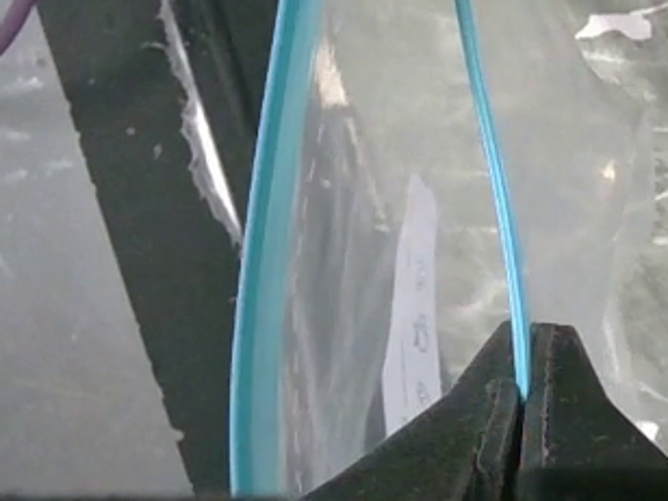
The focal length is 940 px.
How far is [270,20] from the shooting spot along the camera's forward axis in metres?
0.437

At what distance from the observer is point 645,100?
392 mm

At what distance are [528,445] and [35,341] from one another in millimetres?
389

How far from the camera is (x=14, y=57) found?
465mm

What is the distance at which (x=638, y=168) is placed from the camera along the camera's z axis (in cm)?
39.1

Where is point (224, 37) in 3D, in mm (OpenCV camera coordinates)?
(-46, -95, 441)

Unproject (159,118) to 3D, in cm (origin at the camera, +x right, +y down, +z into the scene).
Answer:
(-7.3, -5.9, 44.4)

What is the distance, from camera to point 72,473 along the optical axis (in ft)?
1.459

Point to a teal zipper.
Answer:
[263, 178]

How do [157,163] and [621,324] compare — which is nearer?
[621,324]

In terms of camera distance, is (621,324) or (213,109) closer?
(621,324)

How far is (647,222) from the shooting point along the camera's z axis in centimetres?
38.9

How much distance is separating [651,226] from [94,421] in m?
0.255

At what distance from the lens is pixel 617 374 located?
38.8 centimetres

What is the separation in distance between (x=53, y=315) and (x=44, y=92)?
0.099 metres

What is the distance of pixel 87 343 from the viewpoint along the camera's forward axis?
44.6cm

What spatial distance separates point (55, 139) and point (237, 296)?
0.111 meters
